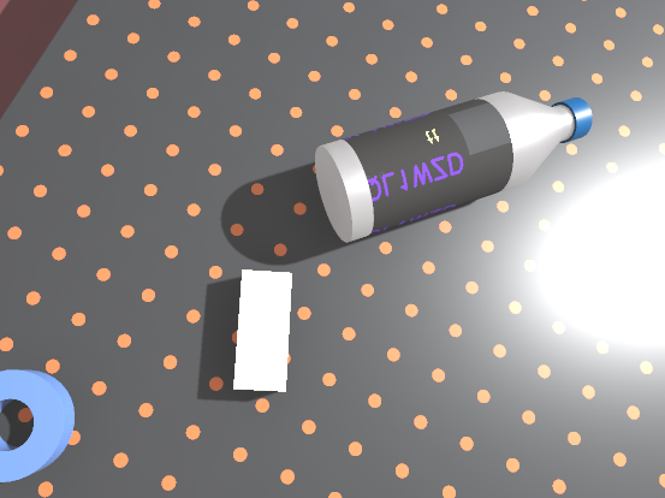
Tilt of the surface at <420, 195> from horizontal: 48 degrees
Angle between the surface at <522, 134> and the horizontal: 16 degrees
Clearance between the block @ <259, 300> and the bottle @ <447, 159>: 4 cm
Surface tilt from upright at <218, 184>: 90 degrees
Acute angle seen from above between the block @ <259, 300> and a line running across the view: 88 degrees
